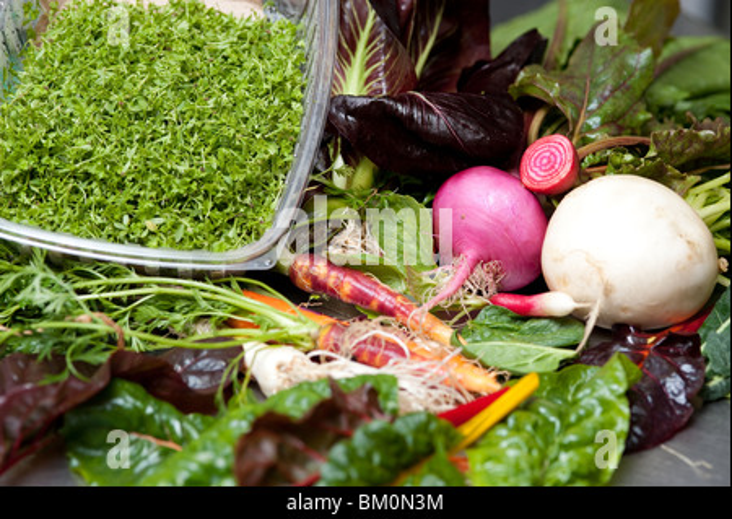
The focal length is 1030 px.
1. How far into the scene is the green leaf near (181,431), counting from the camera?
39.2 cm
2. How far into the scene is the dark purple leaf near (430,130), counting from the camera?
49.0 cm
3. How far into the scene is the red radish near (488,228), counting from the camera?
48.3 cm
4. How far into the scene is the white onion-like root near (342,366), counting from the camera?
42.9 cm
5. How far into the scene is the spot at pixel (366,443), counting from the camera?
36.0 cm
